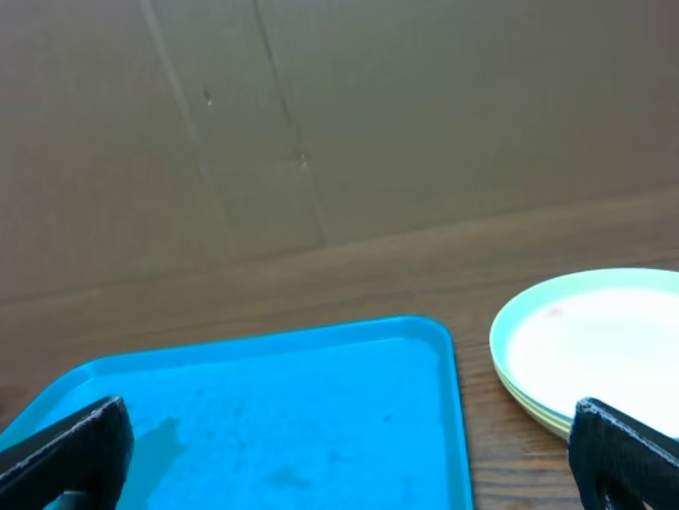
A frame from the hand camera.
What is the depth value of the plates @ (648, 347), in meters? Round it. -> 0.32 m.
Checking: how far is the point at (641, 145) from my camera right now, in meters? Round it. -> Roughly 0.53 m from the viewpoint.
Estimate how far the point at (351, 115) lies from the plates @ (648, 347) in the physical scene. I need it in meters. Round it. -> Approximately 0.41 m.
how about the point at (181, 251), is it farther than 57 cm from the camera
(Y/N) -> Y
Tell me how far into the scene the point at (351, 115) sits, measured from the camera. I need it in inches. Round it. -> That's 23 in.
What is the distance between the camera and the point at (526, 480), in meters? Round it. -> I'd say 0.27 m.
